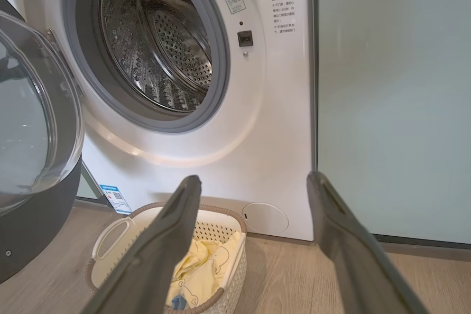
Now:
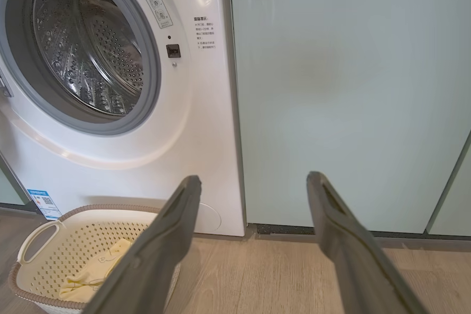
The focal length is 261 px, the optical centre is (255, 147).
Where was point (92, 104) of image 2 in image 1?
[157, 101]
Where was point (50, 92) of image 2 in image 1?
[119, 90]
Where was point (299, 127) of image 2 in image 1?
[391, 121]
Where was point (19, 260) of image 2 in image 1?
[93, 257]
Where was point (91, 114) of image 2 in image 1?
[157, 111]
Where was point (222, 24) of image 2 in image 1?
[305, 2]
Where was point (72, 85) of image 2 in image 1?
[137, 82]
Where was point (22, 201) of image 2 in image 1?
[95, 195]
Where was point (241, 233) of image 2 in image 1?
[310, 237]
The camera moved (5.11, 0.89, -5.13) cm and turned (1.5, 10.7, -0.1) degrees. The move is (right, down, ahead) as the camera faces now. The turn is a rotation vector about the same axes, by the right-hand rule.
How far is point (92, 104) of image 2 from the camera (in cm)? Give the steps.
In image 1: (157, 101)
Lens distortion: small
Without the rotation = (157, 101) rotated by (-1.5, -10.7, 0.1) degrees = (97, 104)
Parallax in x = 97 - 92 = 5 px, too small to triangulate
Depth by eye ~ 60.5 cm
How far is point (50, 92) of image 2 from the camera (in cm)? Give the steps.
In image 1: (119, 90)
Lens distortion: too large to triangulate
Depth by eye ~ 56.3 cm
